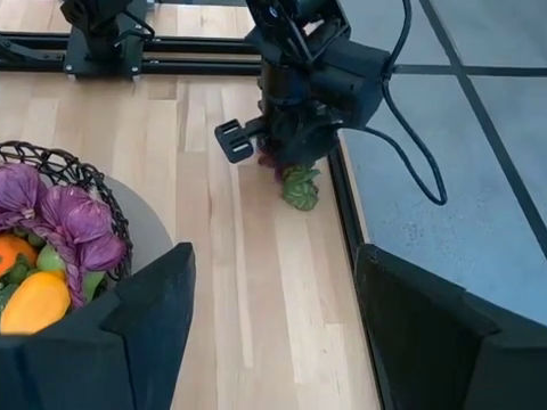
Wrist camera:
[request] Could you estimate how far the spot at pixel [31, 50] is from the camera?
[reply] 568 millimetres
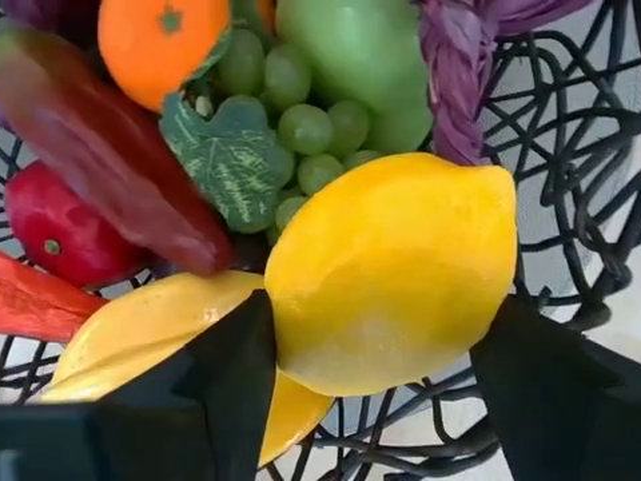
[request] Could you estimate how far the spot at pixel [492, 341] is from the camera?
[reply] 87 millimetres
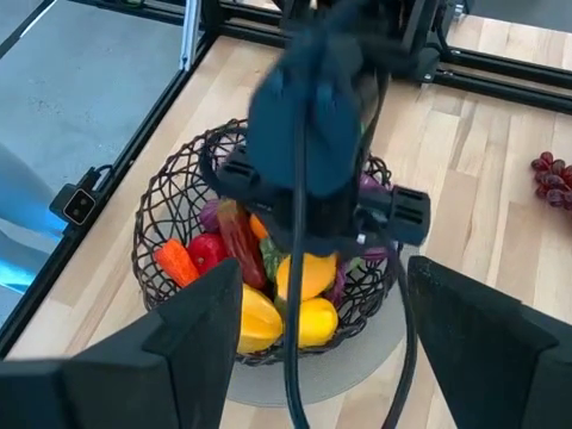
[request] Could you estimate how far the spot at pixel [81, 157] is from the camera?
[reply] 1714 millimetres
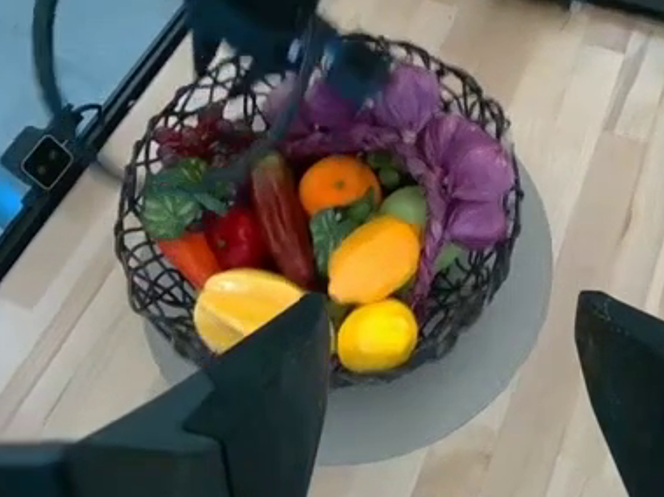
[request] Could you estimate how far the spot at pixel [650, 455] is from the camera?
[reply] 75 millimetres
